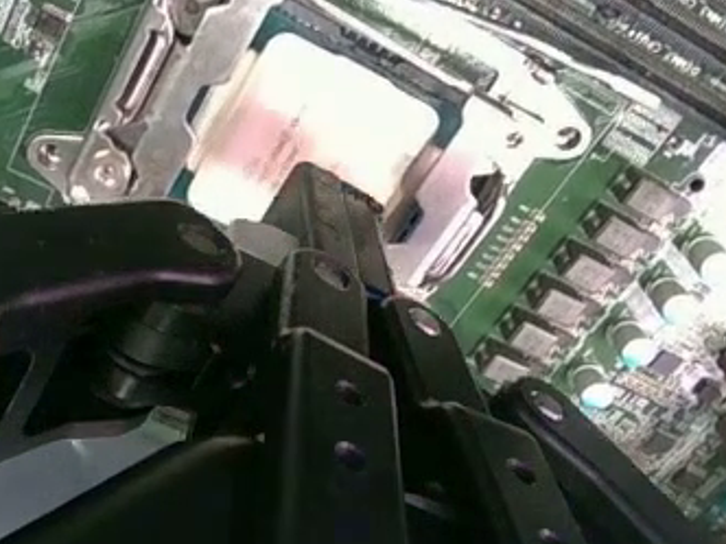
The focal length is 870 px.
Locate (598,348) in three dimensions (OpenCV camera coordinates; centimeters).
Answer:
(5.7, 1.9, 22.1)

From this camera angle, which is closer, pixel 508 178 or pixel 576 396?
pixel 508 178

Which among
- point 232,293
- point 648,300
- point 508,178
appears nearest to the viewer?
point 232,293

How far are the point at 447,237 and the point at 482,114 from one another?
0.026 m

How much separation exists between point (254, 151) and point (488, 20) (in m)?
0.053

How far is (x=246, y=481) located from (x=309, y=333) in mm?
22

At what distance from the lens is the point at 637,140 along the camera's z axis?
19.3 centimetres

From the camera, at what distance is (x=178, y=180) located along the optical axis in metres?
0.181

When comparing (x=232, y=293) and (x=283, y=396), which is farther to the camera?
(x=232, y=293)

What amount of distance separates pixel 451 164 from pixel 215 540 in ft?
0.386

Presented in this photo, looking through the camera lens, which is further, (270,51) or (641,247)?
(641,247)

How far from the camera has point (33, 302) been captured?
0.287 feet

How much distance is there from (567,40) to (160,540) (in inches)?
5.44

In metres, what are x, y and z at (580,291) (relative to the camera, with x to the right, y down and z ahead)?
(0.050, 0.005, 0.208)

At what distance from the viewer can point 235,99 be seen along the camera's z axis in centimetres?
17.1

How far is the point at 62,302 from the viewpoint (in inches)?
3.60

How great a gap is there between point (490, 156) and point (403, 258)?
28mm

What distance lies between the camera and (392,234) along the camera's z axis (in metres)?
0.186

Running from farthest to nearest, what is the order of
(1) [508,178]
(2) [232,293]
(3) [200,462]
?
(1) [508,178] > (2) [232,293] > (3) [200,462]

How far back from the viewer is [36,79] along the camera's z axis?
0.172 metres

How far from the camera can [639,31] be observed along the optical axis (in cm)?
17.9

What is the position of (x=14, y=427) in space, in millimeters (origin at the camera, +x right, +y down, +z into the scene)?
(-40, 18, 95)

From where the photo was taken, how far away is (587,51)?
0.589ft
